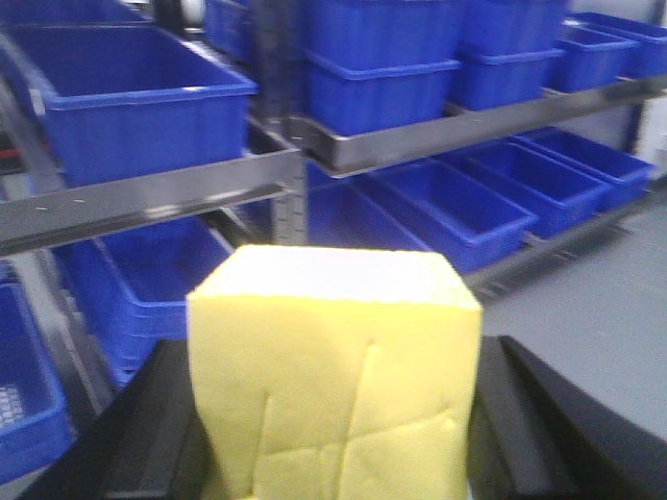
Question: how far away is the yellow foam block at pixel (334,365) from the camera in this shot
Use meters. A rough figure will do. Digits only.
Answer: 0.09

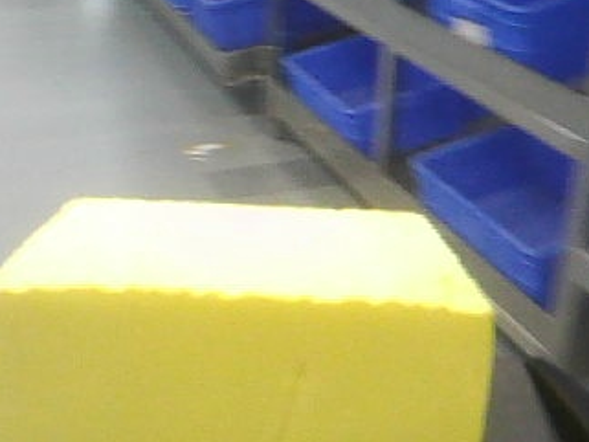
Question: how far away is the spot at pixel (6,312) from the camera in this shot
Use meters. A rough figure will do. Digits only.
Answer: 0.08

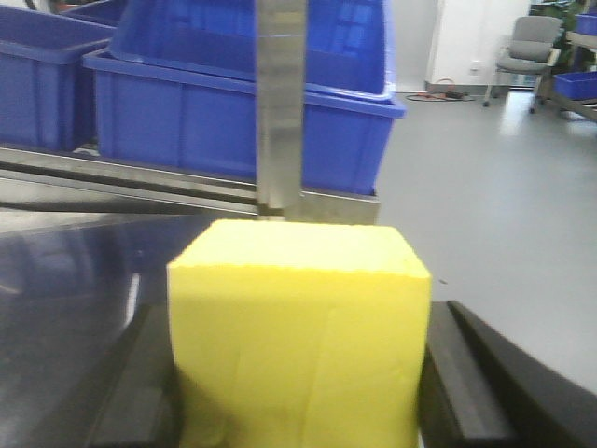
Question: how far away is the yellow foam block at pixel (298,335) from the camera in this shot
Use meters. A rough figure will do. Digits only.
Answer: 0.09

